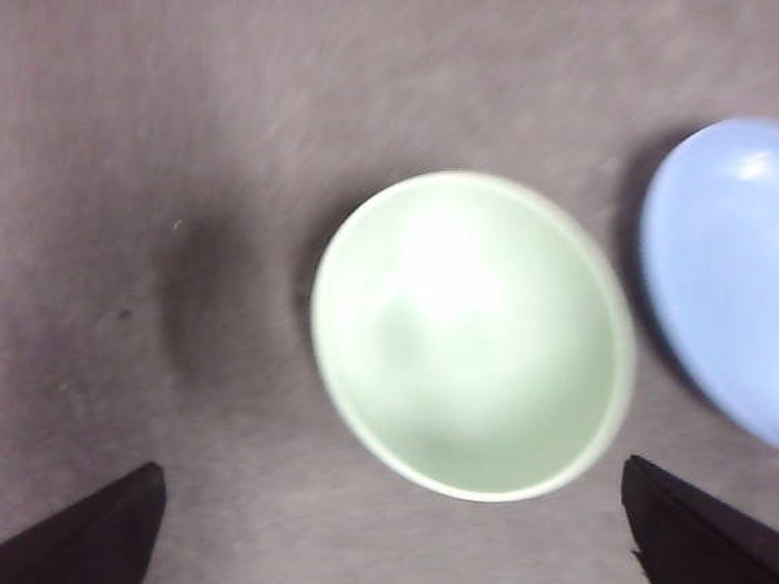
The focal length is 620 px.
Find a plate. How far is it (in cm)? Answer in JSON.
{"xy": [740, 280], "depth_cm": 35.9}
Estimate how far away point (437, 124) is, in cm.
33.7
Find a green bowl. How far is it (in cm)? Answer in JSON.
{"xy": [471, 336], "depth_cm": 31.0}
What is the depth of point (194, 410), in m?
0.263
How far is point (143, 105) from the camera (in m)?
0.293
